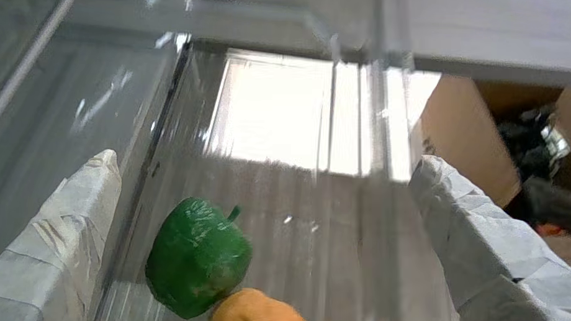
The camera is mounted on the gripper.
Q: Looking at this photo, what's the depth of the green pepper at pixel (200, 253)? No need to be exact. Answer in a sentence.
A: Along the camera's viewing axis, the green pepper at pixel (200, 253) is 32 cm out.
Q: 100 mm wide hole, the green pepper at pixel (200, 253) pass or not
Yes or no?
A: yes
